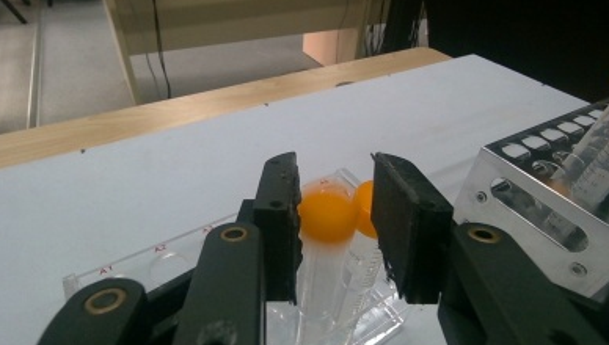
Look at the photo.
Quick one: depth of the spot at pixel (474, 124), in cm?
40.6 cm
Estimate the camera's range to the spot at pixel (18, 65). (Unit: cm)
201.1 cm
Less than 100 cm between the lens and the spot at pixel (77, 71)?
nope
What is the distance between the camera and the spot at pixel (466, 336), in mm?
66 mm
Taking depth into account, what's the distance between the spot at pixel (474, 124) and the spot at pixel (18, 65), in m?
2.565 m
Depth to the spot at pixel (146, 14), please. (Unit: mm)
1293 mm
